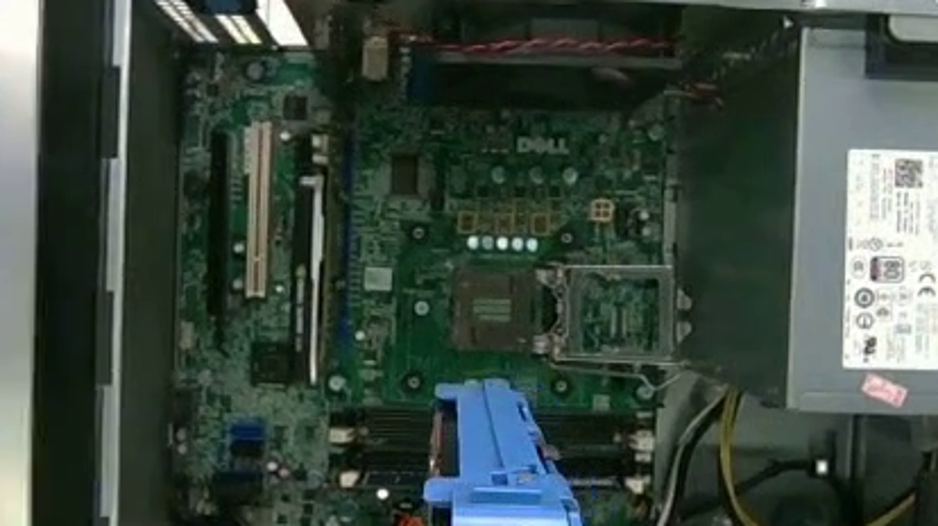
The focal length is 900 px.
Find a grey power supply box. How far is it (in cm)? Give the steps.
Pixel: (846, 205)
Opposite edges: (842, 410), (853, 27)
Size in the image = sqrt((853 - 842)^2 + (410 - 27)^2) = 383 px
Actual size ≈ 13.5 cm
Distance from the camera = focal length * actual size / size in the image = 900 * 13.5 / 383 = 31.7 cm
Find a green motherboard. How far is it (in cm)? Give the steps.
Pixel: (388, 245)
Opposite edges: (180, 290), (676, 300)
Size in the image = sqrt((676 - 180)^2 + (300 - 290)^2) = 496 px
Actual size ≈ 24.6 cm
Distance from the camera = focal length * actual size / size in the image = 900 * 24.6 / 496 = 44.6 cm
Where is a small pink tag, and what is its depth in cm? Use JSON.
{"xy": [882, 388], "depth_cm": 31.7}
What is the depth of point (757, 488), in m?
0.47
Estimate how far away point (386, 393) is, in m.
0.45
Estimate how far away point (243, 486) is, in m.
0.45
